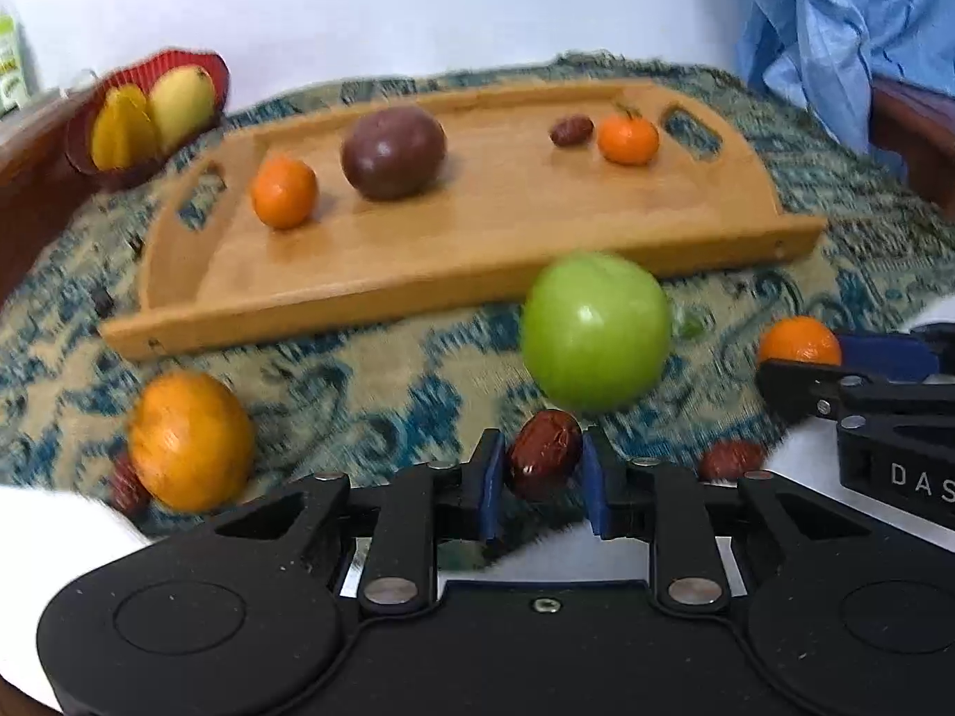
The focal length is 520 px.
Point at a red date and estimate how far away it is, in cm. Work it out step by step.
Pixel: (544, 452)
Opposite edges: (521, 496), (567, 413)
Span in the image = sqrt((567 - 521)**2 + (496 - 413)**2) = 95 px
True span ~ 2.7 cm
Depth = focal length * true span / span in the image = 520 * 2.7 / 95 = 14.8 cm
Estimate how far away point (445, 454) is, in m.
0.19
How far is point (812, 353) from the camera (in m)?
0.18
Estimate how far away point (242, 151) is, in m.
0.34
